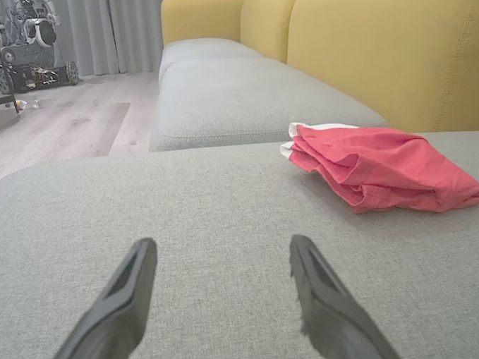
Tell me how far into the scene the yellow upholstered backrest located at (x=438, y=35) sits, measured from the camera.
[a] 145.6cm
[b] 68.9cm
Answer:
b
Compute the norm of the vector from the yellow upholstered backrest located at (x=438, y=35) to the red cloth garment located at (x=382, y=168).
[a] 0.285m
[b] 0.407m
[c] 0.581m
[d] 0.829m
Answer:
c
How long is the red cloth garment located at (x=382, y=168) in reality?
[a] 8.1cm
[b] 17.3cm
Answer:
b
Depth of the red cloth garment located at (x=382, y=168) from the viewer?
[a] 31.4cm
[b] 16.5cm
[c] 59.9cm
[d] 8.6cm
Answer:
a
